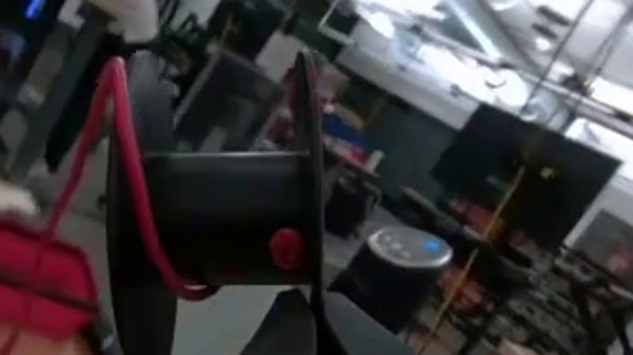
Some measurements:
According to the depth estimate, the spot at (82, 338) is 0.56 m from the camera.
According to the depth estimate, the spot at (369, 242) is 0.95 m from the camera.
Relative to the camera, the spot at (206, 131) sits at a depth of 3.16 m.
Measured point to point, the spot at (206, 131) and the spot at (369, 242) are 2.33 m apart.
